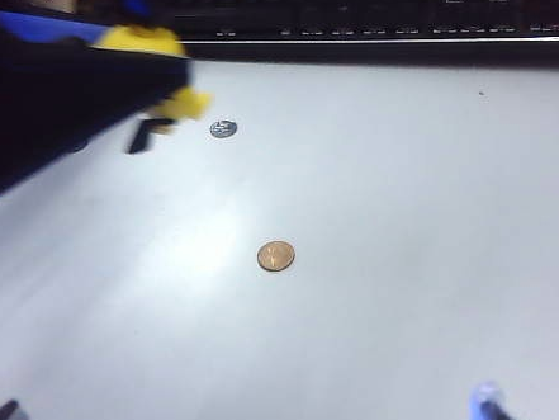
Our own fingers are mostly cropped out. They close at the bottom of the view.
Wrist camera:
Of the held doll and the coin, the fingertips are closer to the held doll.
